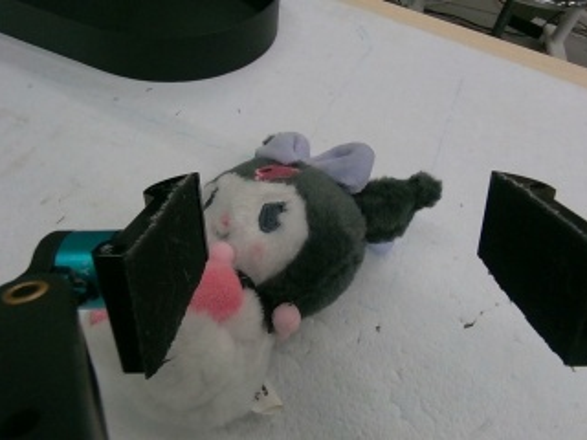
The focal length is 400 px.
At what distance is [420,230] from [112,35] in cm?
20.1

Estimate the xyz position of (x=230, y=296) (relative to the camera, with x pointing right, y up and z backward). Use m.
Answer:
(-0.018, -0.022, -0.117)

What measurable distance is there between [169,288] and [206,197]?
7.2 cm

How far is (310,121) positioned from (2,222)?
6.39 inches

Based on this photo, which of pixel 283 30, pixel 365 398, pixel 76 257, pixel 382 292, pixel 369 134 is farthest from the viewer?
pixel 283 30

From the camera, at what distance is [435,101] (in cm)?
26.3

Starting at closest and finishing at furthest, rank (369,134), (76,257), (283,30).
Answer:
(76,257), (369,134), (283,30)

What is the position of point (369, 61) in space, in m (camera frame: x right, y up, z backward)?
(0.055, 0.115, -0.285)

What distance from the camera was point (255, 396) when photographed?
139 millimetres

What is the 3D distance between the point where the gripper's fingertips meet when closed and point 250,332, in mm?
40

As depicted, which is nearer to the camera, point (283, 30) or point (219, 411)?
point (219, 411)

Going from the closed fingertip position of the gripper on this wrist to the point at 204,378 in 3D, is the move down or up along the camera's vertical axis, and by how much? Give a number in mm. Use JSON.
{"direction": "down", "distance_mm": 34}

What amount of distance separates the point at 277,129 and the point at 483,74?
0.558 feet

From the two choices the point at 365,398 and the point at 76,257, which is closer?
the point at 76,257

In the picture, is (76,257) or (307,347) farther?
(307,347)

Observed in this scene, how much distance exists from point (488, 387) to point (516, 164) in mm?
140

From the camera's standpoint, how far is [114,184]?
0.653 feet

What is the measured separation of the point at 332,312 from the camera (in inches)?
6.59

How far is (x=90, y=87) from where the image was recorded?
24.1 cm

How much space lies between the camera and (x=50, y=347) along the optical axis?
56mm

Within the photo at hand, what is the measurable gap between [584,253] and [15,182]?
0.736ft

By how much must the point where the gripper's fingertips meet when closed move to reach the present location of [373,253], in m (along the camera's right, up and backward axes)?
(0.024, -0.010, -0.075)

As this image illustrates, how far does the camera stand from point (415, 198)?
0.156 meters

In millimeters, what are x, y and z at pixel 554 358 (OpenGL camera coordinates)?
(110, -58, -162)

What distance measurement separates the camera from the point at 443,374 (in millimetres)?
155

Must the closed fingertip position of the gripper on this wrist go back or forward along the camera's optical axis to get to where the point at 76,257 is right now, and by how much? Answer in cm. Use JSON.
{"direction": "back", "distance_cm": 3.2}

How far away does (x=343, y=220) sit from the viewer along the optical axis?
0.136 m
